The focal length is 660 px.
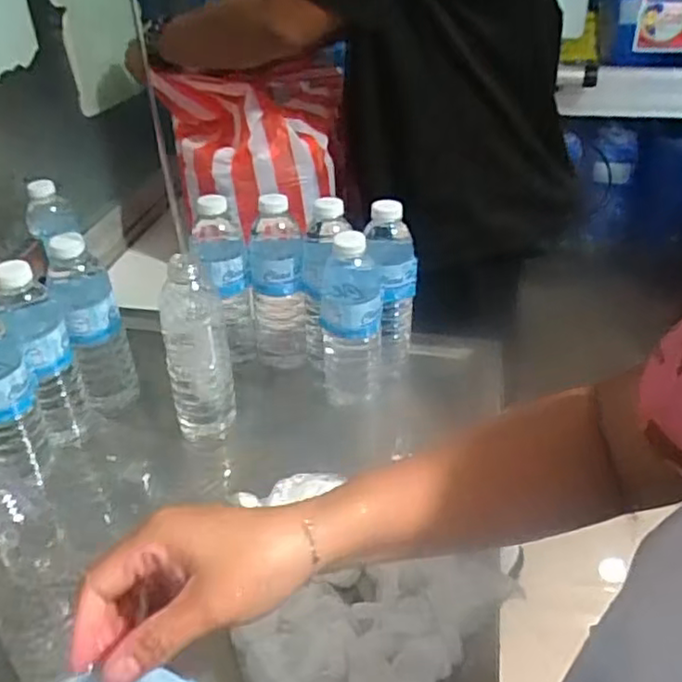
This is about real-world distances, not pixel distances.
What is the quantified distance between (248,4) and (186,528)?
617mm

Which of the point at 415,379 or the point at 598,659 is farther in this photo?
the point at 415,379

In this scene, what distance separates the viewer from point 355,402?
743mm

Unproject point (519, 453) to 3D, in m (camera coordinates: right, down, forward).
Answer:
(0.108, 0.068, 0.402)

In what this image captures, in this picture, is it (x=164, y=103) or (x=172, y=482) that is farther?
(x=164, y=103)

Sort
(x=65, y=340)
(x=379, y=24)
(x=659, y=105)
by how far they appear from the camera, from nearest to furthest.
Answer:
(x=65, y=340) < (x=379, y=24) < (x=659, y=105)

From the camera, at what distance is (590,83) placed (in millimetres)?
1375

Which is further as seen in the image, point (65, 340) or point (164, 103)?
point (164, 103)

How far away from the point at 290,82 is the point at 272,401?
2.074ft

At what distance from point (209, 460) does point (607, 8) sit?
221.5 centimetres

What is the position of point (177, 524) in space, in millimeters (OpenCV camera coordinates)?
(-81, 91, 331)

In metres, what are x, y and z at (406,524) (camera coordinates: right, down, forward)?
(0.036, 0.101, 0.366)

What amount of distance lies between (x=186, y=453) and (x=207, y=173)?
41.8 cm

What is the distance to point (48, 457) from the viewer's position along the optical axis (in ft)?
2.22

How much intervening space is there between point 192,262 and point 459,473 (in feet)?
1.12

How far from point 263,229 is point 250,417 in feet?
0.68

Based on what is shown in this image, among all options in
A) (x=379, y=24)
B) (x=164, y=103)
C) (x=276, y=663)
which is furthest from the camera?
(x=164, y=103)

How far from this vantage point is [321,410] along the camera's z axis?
29.42 inches

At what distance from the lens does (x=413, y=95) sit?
1.08 meters

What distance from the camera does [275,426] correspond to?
2.410 ft

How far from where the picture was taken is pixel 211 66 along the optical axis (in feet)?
2.94

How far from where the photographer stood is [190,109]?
0.98 metres

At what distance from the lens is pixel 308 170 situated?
96.7 centimetres
